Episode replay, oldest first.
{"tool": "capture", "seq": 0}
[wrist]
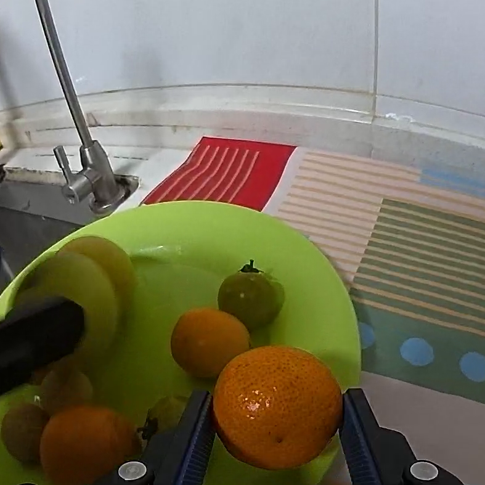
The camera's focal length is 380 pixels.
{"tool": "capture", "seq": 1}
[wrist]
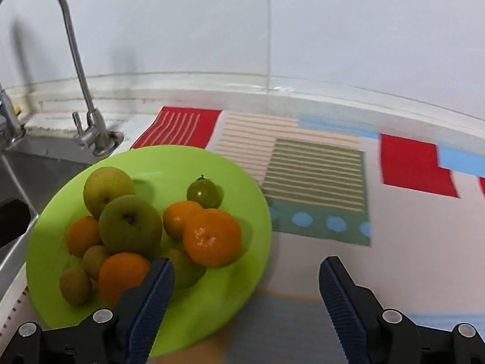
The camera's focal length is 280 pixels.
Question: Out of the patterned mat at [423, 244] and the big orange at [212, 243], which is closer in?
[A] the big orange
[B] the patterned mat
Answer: A

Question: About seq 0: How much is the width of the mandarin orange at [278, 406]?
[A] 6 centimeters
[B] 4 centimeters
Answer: B

